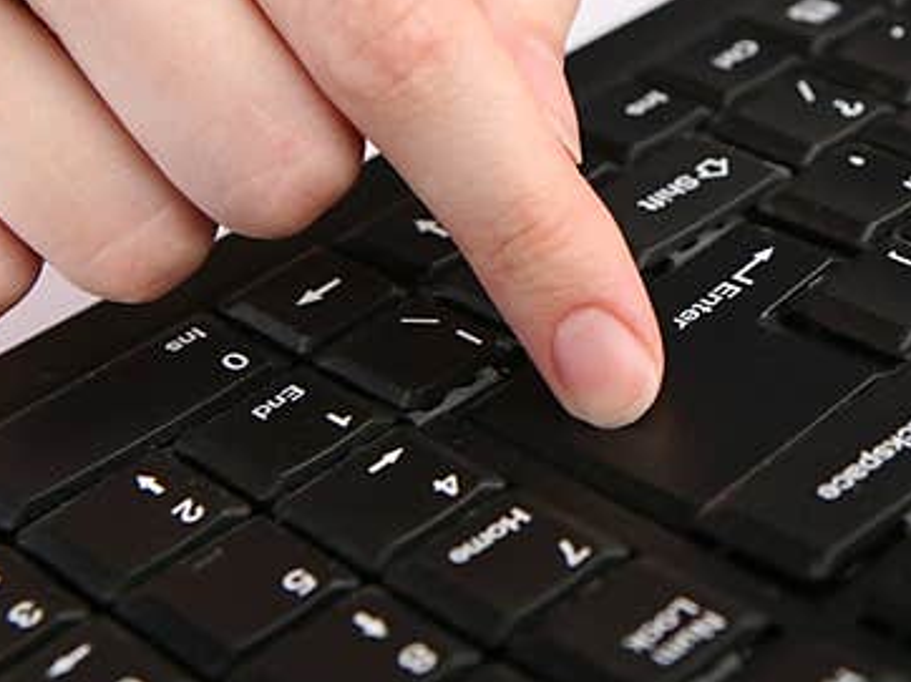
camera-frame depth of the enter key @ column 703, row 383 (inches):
12.7
